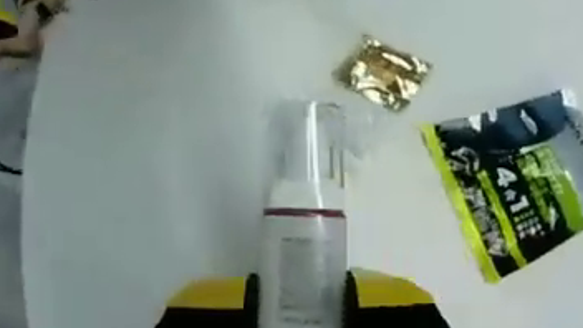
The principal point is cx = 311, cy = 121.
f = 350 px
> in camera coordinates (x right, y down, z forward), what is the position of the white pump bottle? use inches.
(0.0, 2.1, 3.9)
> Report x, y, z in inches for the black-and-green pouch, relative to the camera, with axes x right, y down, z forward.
(6.2, 1.7, 8.3)
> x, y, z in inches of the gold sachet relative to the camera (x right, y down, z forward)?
(2.5, -1.5, 11.0)
